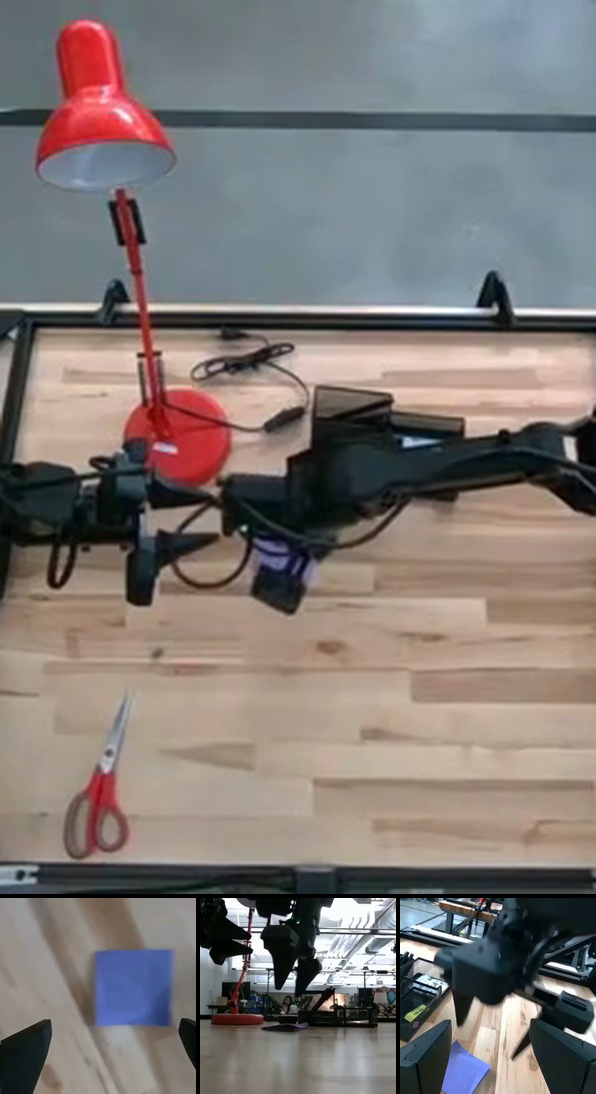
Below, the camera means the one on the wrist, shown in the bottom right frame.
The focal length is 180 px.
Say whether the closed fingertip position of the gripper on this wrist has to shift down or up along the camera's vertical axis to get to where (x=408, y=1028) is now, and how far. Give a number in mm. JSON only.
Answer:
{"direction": "down", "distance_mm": 35}

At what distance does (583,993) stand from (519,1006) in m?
0.293

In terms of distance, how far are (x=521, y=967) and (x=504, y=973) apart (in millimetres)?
20

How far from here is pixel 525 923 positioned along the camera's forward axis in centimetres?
15.3

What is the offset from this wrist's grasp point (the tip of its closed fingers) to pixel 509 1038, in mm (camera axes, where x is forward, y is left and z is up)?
(254, -24, -66)

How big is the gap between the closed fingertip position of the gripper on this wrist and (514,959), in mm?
67

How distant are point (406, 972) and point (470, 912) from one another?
1.440 metres

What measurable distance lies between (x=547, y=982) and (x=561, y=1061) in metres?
0.575

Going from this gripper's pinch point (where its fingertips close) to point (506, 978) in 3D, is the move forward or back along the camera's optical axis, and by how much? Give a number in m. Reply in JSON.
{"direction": "forward", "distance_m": 0.028}

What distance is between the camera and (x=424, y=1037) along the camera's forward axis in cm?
7.6

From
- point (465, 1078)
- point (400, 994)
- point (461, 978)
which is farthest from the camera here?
point (400, 994)

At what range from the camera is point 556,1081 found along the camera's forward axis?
0.082 meters

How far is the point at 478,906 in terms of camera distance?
5.329 ft

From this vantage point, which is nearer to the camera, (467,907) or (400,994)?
(400,994)

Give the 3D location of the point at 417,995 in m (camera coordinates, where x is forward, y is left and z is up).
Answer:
(0.351, 0.169, 0.001)

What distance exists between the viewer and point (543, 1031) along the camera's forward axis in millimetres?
91

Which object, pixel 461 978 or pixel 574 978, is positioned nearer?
pixel 461 978

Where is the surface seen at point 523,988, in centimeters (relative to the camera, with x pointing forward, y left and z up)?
(15.3, -2.1, 0.6)

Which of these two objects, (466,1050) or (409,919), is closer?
(466,1050)

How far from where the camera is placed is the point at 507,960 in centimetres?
14.7

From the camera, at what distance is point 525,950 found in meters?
0.158

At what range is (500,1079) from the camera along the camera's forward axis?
0.940 ft

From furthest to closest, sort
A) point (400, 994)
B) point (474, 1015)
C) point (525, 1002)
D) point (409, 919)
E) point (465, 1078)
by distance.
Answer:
point (409, 919) > point (525, 1002) > point (474, 1015) > point (400, 994) > point (465, 1078)

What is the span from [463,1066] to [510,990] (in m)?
0.191

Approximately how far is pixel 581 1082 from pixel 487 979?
9.3 cm

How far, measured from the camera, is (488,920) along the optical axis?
1569 mm
